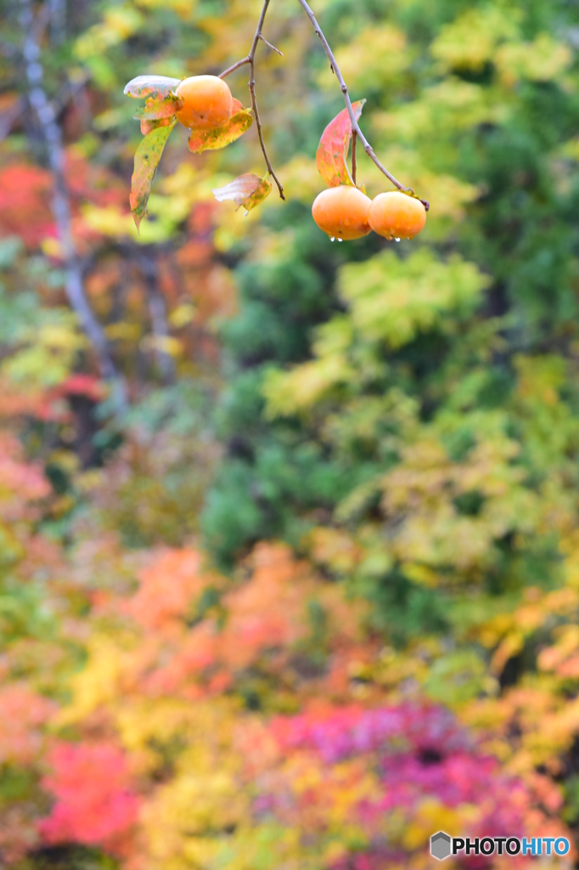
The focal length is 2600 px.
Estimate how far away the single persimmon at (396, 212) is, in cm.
235.4
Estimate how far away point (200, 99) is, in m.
2.340
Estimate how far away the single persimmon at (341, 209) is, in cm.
236.8
